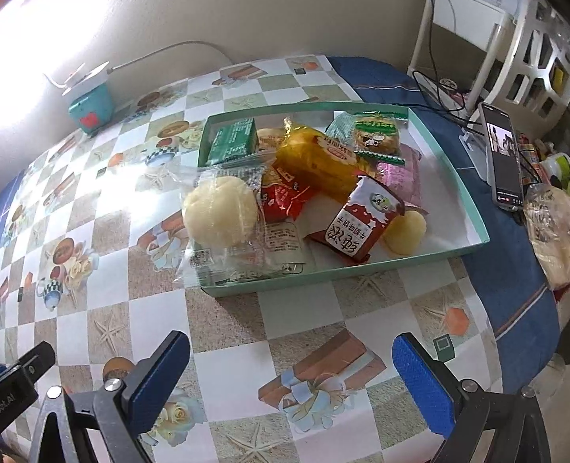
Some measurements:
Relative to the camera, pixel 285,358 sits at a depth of 17.9 centimeters.
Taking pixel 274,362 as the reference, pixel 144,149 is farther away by 13.7 centimeters.
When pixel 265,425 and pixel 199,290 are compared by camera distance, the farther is pixel 199,290.
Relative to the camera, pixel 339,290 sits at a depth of 20.8 centimeters.
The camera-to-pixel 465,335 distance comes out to 17.4 centimeters.
